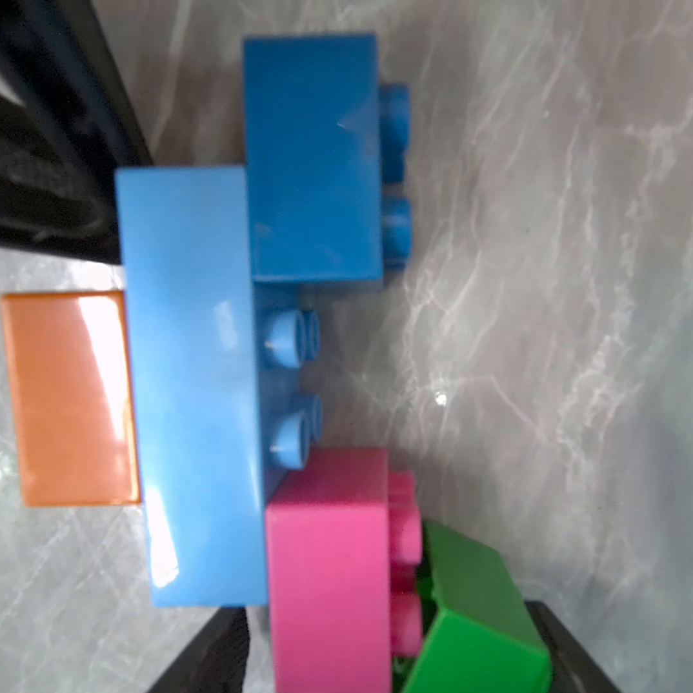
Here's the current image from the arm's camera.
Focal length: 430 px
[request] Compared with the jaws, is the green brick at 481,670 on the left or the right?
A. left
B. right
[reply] B
